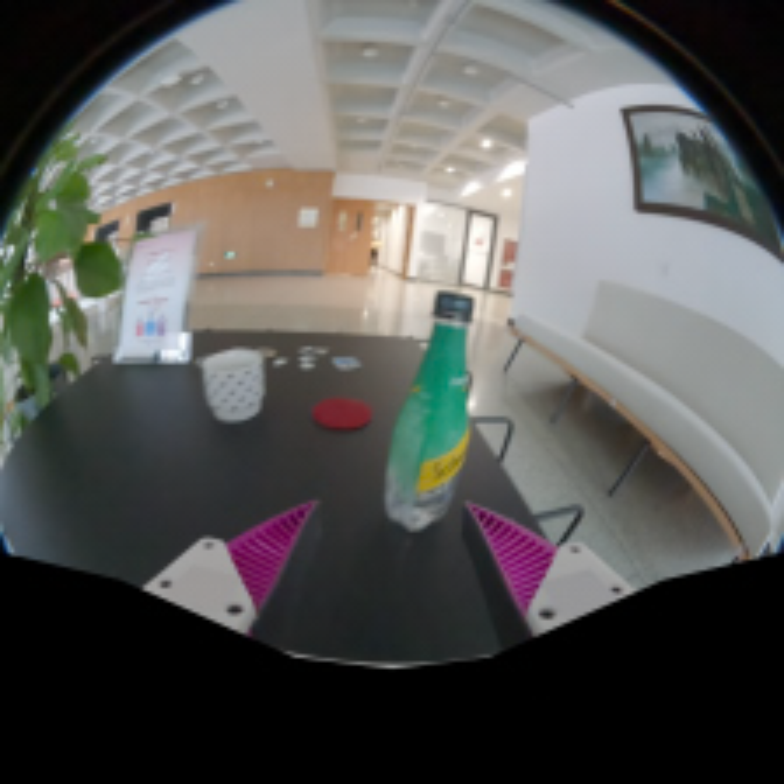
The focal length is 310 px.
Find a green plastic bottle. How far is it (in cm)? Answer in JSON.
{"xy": [432, 421], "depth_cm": 22.6}
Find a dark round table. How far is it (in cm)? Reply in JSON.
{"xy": [211, 491], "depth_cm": 27.1}
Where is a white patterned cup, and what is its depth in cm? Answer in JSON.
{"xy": [236, 383], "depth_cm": 37.3}
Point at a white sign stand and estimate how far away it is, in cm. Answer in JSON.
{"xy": [155, 302], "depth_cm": 52.5}
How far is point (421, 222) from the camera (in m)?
6.086
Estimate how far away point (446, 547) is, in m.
0.257
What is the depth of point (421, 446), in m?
0.230
